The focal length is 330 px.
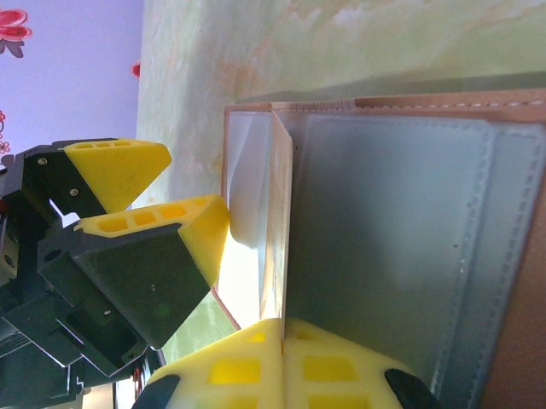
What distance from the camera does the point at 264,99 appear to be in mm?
147

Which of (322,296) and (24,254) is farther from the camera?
(24,254)

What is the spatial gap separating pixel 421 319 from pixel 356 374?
0.021 m

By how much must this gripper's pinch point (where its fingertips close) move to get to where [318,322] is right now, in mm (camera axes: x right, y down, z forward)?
(12, 1, 12)

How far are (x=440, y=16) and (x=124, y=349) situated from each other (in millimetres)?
159

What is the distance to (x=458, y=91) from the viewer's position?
0.226ft

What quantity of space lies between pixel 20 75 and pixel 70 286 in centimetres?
60.1

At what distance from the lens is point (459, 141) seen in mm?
68

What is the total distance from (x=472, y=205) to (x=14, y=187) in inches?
7.35

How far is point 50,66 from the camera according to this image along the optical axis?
556 mm

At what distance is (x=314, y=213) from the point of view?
0.108m

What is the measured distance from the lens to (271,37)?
14.3cm

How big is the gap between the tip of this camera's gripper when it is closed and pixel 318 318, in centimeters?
1.7

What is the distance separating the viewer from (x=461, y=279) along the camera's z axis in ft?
0.220

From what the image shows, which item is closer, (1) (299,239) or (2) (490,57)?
(2) (490,57)

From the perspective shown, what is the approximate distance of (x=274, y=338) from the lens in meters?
0.078

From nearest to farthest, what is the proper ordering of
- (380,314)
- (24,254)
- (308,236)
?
(380,314) < (308,236) < (24,254)

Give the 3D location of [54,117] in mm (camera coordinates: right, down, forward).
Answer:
(-386, -153, 573)

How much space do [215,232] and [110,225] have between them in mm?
42

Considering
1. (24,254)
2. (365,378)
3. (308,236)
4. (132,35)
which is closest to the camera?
(365,378)

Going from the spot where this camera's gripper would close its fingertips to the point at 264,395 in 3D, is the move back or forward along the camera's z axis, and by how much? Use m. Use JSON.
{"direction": "back", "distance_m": 0.036}

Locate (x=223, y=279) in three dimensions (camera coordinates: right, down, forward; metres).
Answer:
(-0.028, 0.040, 0.178)

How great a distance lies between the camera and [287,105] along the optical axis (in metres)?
0.128

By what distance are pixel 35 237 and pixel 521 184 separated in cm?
19.3

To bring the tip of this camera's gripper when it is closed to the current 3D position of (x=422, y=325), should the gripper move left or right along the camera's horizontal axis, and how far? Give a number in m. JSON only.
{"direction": "right", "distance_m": 0.031}

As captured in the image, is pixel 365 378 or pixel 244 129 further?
pixel 244 129

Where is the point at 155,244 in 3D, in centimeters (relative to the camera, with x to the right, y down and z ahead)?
(-4.4, 1.4, 12.2)
